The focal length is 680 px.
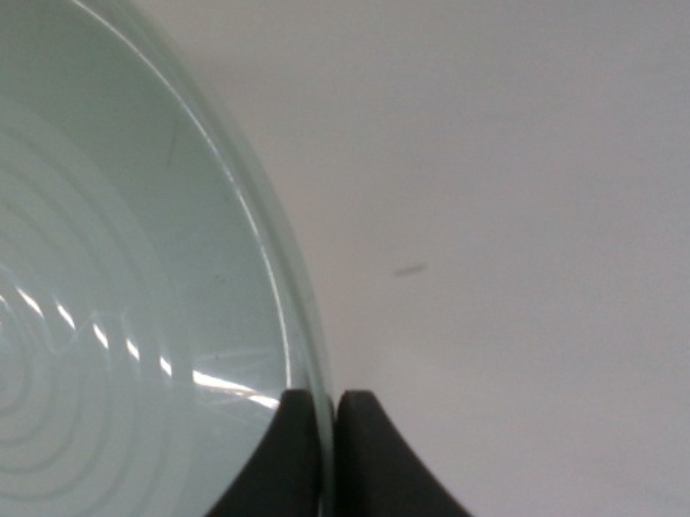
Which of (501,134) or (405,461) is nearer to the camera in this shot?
(405,461)

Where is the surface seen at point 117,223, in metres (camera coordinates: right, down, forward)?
(-0.045, -0.007, 0.134)

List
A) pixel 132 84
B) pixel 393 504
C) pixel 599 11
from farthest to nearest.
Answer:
1. pixel 599 11
2. pixel 132 84
3. pixel 393 504

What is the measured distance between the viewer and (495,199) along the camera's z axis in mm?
210

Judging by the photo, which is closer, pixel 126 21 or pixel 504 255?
pixel 504 255

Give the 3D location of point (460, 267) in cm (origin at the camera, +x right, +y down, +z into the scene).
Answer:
(3.5, 0.3, 21.4)

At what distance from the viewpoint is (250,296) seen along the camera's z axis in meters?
0.135

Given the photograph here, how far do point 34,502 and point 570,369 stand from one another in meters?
0.151

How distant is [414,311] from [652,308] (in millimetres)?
66

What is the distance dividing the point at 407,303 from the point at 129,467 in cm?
10.3

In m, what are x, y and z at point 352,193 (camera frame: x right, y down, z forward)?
(0.002, -0.021, 0.220)

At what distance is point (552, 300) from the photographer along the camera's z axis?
0.209 m

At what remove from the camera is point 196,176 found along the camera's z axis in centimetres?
13.1

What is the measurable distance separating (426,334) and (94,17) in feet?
0.512

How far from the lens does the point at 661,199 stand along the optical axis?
0.200 metres

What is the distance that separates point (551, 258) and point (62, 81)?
14.3 cm

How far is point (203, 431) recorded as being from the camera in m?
0.141

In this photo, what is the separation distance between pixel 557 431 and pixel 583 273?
4.8 cm

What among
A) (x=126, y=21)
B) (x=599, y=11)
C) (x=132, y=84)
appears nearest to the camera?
(x=132, y=84)

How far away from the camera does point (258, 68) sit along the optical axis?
0.734ft

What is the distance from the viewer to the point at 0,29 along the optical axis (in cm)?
12.9

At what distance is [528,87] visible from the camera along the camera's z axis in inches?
8.09

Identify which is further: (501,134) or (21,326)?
(501,134)
